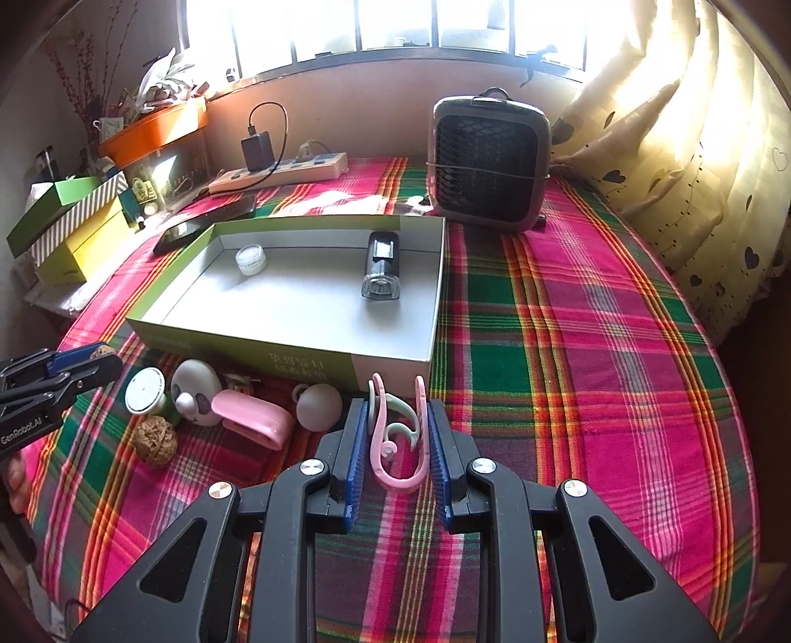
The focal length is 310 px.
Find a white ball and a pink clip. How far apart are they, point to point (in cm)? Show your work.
White ball: at (319, 406), depth ≈ 14.4 cm
Pink clip: at (255, 418), depth ≈ 13.9 cm
Offset across the image ≈ 3.4 cm
Depth offset = 14.4 − 13.9 = 0.5 cm
Straight-line distance = √(offset across the image² + depth offset²) = √(3.4² + 0.5²) = 3.4 cm
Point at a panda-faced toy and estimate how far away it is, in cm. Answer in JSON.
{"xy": [198, 396], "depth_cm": 14.9}
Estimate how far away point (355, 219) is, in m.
0.249
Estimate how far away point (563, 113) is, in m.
0.345
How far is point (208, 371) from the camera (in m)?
0.154
